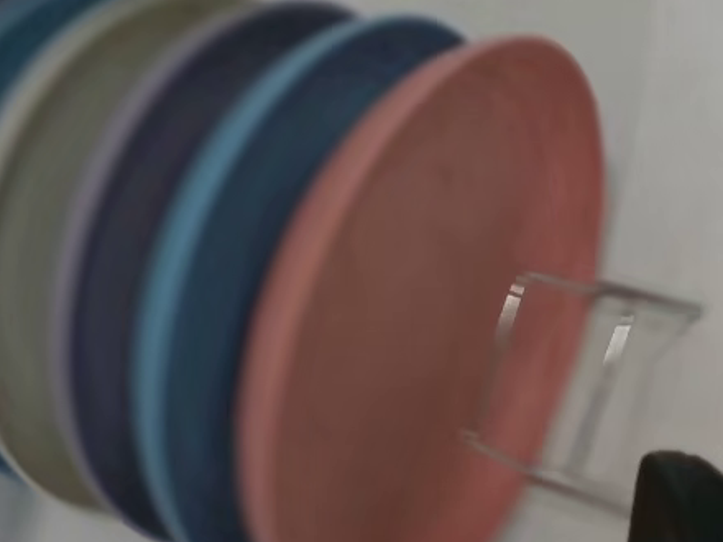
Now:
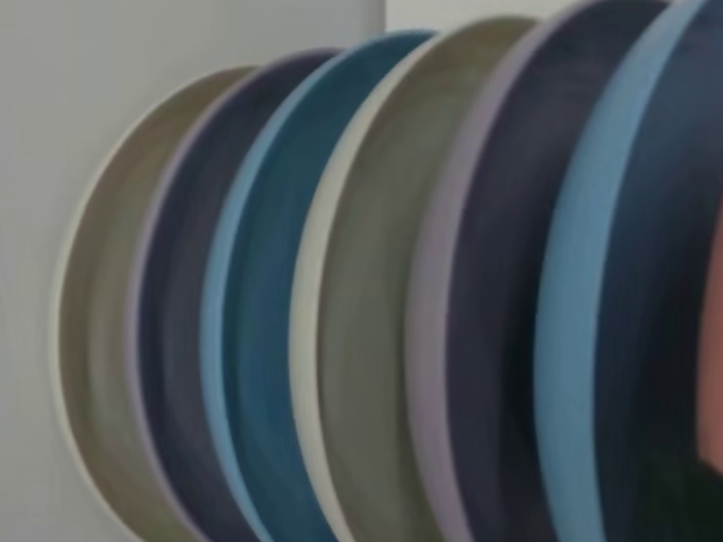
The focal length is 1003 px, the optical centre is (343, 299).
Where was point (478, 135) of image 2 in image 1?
[164, 68]
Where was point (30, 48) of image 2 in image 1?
out of view
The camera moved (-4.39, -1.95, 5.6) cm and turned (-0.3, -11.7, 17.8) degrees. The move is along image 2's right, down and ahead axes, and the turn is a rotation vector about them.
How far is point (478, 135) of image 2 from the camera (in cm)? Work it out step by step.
Same point in image 1: (164, 68)
Lens distortion: small
Without the rotation = (164, 68) rotated by (0.3, 11.7, -17.8) degrees = (306, 101)
Parallax in x = 306 − 478 = -172 px
Pixels from centre = 306 − 343 = -37 px
Depth = (focal length × move right − pixels from centre × move ahead) / parallax = (1003 × (-4.39) − (-37) × 5.6) / (-172) = (-4403.17 − (-207.2)) / (-172) = -4195.97 / (-172) = 24.4 cm
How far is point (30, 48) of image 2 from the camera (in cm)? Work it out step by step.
Same point in image 1: out of view, so can't triangulate
Depth by eye ≈ 37.9 cm
